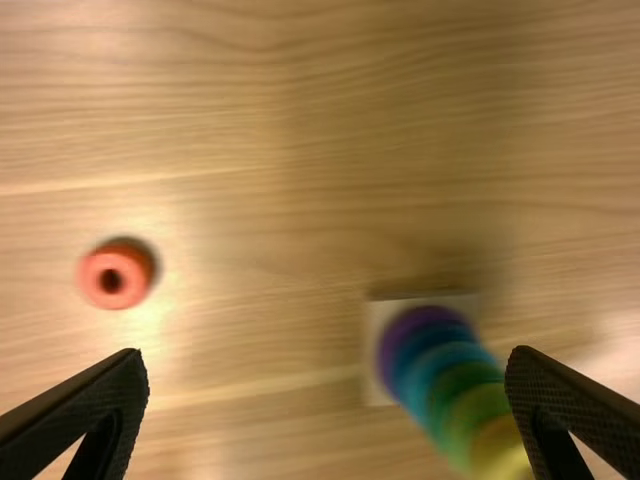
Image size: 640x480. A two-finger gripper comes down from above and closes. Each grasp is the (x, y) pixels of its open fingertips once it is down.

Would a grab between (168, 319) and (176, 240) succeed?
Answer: No

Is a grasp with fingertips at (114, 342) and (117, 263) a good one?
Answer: No

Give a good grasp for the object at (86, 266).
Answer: [[82, 239], [155, 306]]

